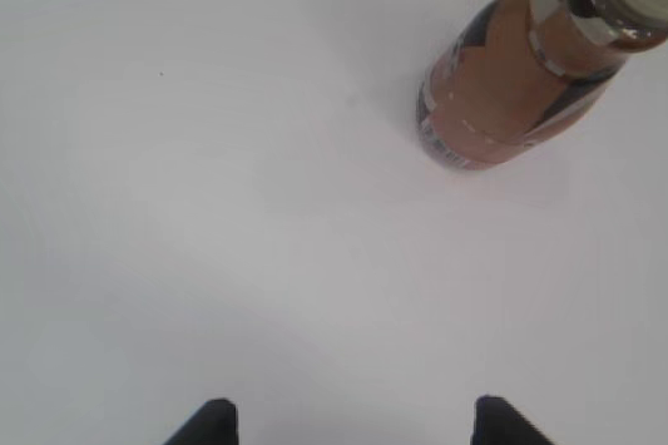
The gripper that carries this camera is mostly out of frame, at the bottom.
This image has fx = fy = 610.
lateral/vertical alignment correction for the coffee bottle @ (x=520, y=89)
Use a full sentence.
Move 58 mm right and 58 mm up to align with the coffee bottle @ (x=520, y=89).

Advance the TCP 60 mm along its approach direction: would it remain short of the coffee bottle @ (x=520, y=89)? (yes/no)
Yes

